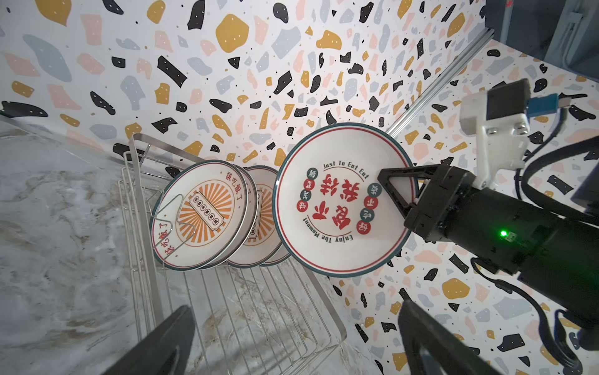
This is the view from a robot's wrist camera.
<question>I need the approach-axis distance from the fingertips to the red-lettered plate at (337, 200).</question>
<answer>20.1 cm</answer>
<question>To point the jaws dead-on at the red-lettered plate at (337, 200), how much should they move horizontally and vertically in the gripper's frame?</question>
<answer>right by 5.9 cm; down by 5.4 cm</answer>
